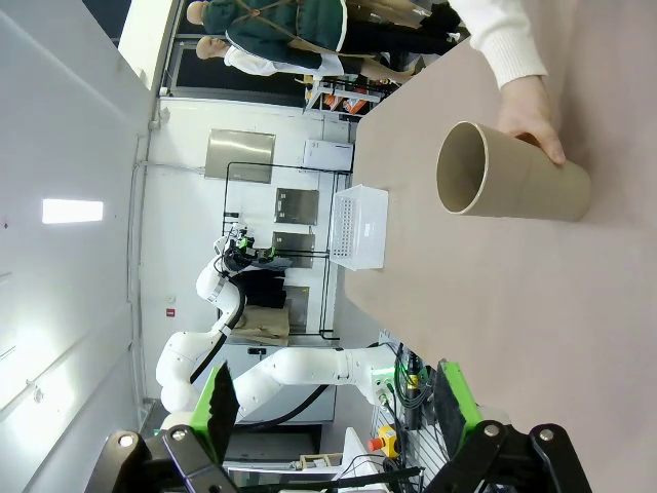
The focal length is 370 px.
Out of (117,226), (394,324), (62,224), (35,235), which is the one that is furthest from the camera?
(117,226)

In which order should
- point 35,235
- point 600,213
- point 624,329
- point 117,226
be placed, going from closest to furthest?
point 624,329, point 600,213, point 35,235, point 117,226

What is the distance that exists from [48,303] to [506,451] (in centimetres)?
299.3

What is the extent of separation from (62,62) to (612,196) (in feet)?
10.291

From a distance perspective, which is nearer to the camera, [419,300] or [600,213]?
[600,213]

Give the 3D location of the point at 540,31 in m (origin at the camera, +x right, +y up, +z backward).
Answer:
(0.279, 0.303, -0.371)

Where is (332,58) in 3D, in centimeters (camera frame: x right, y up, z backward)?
(1.3, 124.6, -207.5)

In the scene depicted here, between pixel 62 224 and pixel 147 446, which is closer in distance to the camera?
pixel 147 446

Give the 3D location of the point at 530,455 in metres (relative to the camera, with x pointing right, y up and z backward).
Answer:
(0.057, -0.056, -0.085)

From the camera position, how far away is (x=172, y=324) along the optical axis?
410.3 cm

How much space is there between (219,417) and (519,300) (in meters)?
0.422

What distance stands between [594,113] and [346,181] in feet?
13.261

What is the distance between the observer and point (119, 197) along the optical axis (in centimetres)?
339.7

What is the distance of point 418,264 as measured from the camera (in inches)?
28.65

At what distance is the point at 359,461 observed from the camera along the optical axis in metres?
1.172

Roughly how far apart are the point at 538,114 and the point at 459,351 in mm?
386

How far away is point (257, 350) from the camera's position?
3.922 m

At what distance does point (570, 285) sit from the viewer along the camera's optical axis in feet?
1.143

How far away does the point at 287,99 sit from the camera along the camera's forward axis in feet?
13.349

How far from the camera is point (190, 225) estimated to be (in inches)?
158.53

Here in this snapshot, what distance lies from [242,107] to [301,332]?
8.934ft

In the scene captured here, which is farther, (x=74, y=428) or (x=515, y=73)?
(x=74, y=428)

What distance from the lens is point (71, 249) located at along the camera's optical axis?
2.510 m
